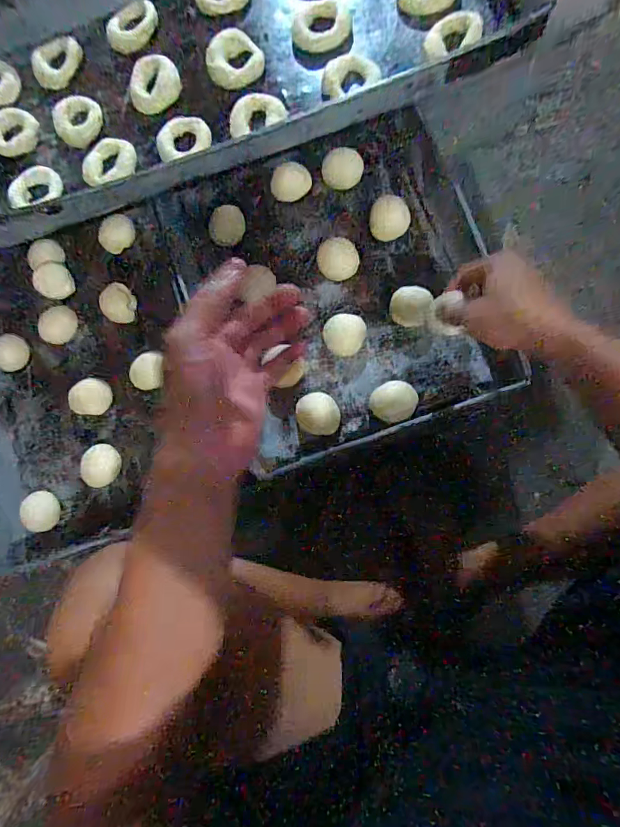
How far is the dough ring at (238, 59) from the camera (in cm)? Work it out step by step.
Endpoints: (235, 28), (235, 90)
True size ≈ 8.8 cm
Size in the image = 90 − 28 = 62 px
Focal length ≈ 460 px
Depth = focal length × true size / size in the image = 460 × 8.8 / 62 = 65.3 cm
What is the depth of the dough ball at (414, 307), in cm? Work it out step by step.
Endpoints: (389, 306), (432, 306)
True size ≈ 6.0 cm
Size in the image = 432 − 389 = 43 px
Depth = focal length × true size / size in the image = 460 × 6.0 / 43 = 64.2 cm
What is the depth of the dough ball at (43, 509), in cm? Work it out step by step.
Endpoints: (39, 490), (39, 533)
True size ≈ 6.2 cm
Size in the image = 533 − 490 = 43 px
Depth = focal length × true size / size in the image = 460 × 6.2 / 43 = 66.3 cm
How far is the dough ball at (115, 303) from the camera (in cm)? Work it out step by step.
Endpoints: (118, 282), (118, 324)
True size ≈ 6.3 cm
Size in the image = 324 − 282 = 42 px
Depth = focal length × true size / size in the image = 460 × 6.3 / 42 = 69.0 cm
